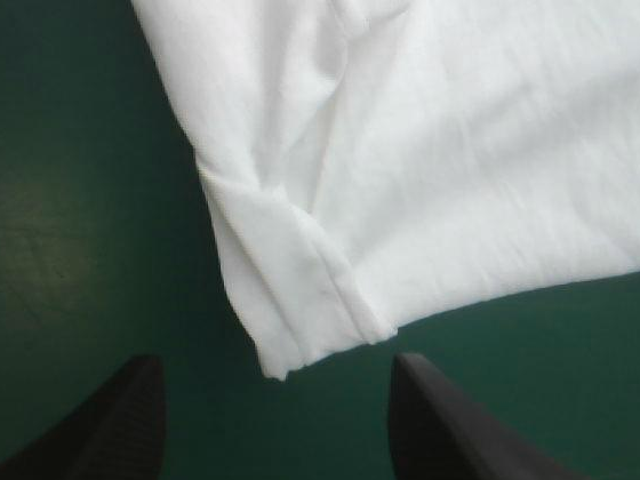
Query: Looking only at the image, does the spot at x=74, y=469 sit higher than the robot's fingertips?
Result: no
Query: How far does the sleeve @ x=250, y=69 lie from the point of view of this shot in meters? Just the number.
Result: 0.178
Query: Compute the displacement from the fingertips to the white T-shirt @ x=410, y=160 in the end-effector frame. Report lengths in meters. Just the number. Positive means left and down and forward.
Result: [-0.047, -0.029, 0.096]
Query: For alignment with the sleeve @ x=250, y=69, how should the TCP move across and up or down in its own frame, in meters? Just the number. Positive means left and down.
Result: [0.009, -0.061]
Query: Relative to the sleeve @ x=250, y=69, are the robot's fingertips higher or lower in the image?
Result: lower
